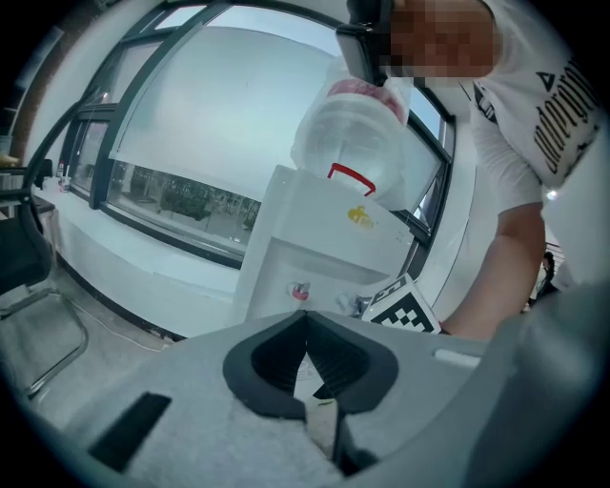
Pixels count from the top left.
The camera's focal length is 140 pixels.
From where the picture was taken, the point at (399,119) is about twenty-three centimetres away.
From where the picture was taken, the point at (223,190) is about seventy-four centimetres away.
From where the picture was taken, the point at (415,146) is about ninety centimetres away.
From where the picture was taken, the point at (378,174) is about twenty-eight centimetres away.
From where the picture was taken, the point at (241,191) is about seventy-five centimetres away.
From where the picture was taken, the point at (245,182) is about seventy-four centimetres away.
